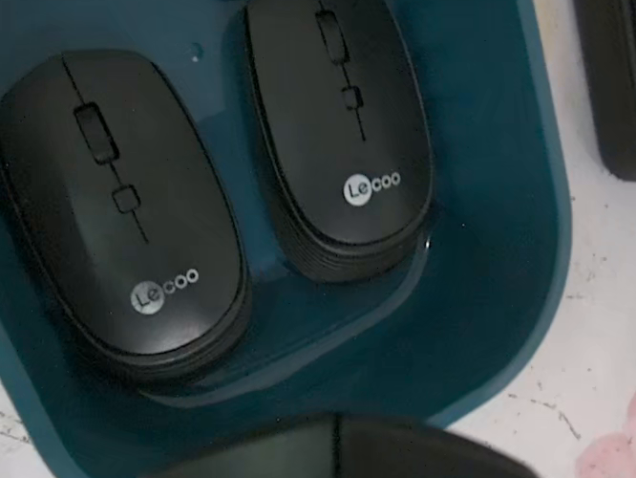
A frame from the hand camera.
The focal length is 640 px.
(1) What width must the gripper clear to close on the black mouse at pixel <106, 164>?
[a] 0.055 meters
[b] 0.036 meters
Solution: a
(2) camera to the black mouse at pixel <106, 164> distance pls
[a] 0.367 meters
[b] 0.179 meters
[c] 0.751 meters
Solution: b
